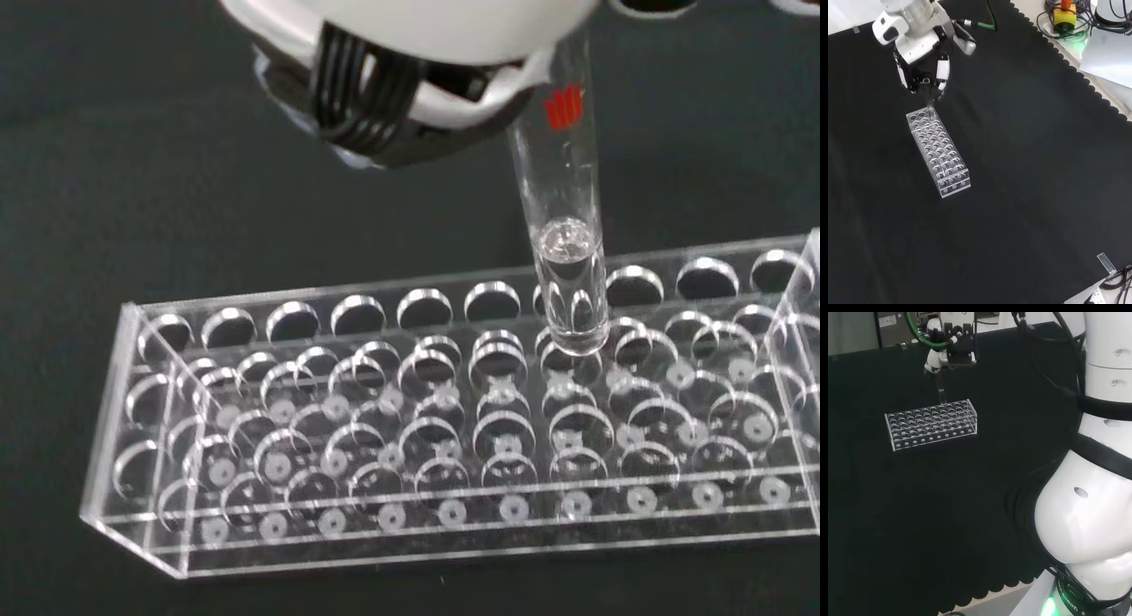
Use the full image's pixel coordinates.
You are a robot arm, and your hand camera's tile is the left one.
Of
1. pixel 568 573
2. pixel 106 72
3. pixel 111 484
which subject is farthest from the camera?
pixel 106 72

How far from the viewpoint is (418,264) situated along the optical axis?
0.37m

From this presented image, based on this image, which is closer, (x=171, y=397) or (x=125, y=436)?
(x=125, y=436)

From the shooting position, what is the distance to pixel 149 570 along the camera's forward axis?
0.31 m

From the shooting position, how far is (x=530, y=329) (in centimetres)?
33.8

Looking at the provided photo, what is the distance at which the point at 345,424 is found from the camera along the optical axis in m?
0.33

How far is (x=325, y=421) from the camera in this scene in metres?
0.33

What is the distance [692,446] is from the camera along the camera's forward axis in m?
0.30

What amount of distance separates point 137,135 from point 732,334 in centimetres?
33.1

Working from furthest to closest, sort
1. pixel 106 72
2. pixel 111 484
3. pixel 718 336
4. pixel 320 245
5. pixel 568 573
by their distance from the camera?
pixel 106 72 > pixel 320 245 > pixel 718 336 > pixel 568 573 > pixel 111 484

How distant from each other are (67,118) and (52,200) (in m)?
0.06

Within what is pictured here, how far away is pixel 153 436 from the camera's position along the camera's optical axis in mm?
294

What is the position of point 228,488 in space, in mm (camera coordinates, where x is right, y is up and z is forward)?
(-76, -74, 323)

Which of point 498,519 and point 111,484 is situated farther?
point 498,519

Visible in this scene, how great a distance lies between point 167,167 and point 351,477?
0.21 meters

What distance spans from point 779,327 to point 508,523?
13.3 cm

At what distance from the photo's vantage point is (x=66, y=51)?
0.50 metres

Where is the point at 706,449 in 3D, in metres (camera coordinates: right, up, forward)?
(0.113, -0.054, 0.303)

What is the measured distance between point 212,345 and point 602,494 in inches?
7.18

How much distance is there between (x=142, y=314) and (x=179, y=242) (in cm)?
11.3

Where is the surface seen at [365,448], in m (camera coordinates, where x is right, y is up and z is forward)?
(-0.020, -0.058, 0.323)

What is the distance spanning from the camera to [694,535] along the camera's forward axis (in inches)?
11.42

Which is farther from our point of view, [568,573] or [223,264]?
[223,264]
